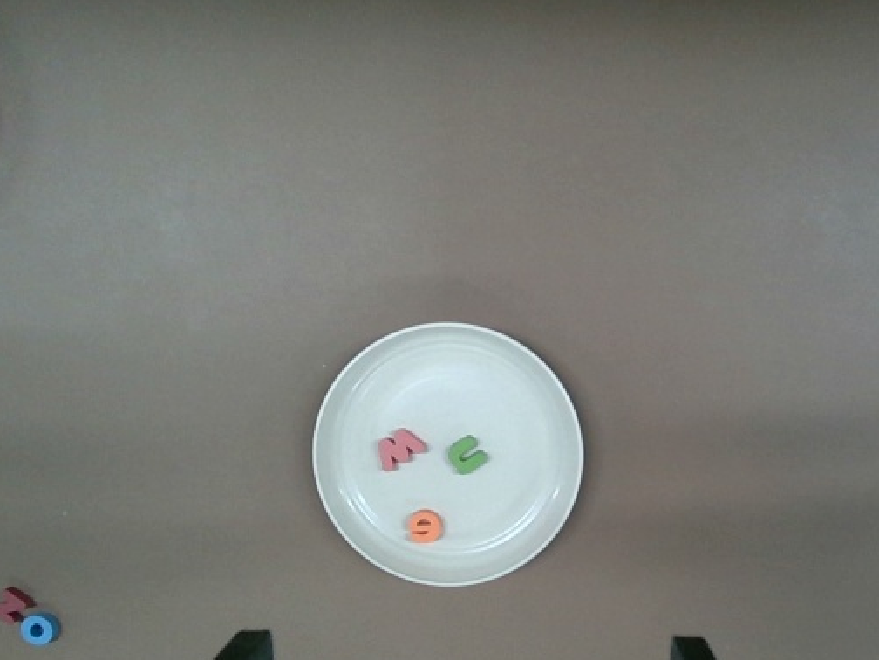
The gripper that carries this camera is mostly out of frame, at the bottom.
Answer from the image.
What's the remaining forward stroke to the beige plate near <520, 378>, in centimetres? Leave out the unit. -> 34.5
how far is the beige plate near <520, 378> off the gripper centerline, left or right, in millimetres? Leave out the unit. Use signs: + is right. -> 13
